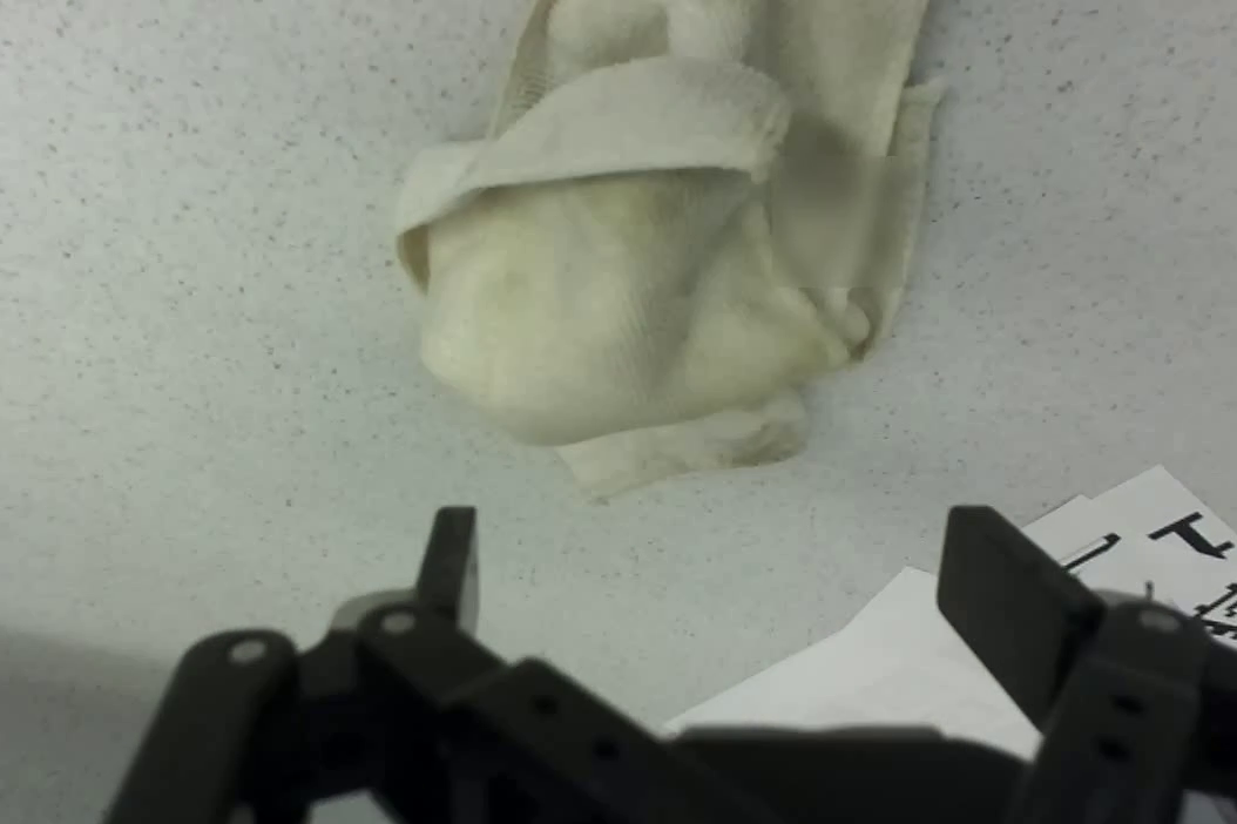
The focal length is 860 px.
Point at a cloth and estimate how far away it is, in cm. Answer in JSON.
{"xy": [605, 305], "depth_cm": 22.0}
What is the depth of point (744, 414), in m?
0.31
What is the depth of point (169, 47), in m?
0.24
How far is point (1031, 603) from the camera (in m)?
0.13
